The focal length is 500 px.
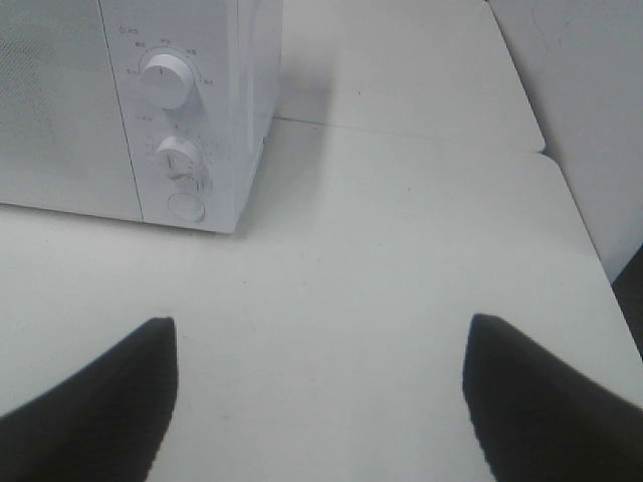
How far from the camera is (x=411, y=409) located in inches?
16.21

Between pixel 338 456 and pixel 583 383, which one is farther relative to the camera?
pixel 338 456

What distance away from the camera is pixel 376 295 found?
49.2cm

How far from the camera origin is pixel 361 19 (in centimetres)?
97.3

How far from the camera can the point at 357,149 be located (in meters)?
0.668

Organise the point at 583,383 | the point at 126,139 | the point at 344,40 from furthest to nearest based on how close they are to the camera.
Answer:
the point at 344,40 > the point at 126,139 > the point at 583,383

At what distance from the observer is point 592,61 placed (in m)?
0.641

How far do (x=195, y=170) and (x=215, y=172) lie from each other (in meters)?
0.023

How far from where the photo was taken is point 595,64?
632 millimetres

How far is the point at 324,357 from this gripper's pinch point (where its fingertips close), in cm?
32.8

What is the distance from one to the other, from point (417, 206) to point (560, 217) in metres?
0.175

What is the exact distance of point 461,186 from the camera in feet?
2.078

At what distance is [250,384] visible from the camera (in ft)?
1.353

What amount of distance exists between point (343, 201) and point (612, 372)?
1.032 ft

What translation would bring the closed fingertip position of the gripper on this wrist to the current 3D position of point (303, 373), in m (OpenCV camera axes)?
(-0.015, 0.097, 0.304)

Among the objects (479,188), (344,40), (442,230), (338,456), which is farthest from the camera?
(344,40)

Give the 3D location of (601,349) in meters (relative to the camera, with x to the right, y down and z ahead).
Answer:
(0.263, 0.121, 0.476)

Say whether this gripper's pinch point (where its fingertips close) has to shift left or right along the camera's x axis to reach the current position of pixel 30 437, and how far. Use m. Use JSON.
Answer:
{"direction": "left", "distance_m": 0.040}

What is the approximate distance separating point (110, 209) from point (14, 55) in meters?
0.161

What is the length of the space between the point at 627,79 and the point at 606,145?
7.4 centimetres

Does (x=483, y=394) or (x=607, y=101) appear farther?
(x=607, y=101)

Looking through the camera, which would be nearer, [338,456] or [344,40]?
[338,456]

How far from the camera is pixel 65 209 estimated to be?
508 millimetres

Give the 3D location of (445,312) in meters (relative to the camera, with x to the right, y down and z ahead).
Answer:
(0.120, 0.088, 0.487)

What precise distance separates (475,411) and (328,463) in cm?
29.4

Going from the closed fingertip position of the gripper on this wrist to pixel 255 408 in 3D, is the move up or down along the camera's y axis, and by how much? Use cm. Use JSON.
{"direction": "down", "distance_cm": 11.7}

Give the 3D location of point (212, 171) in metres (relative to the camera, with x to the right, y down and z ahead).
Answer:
(-0.099, -0.046, 0.454)
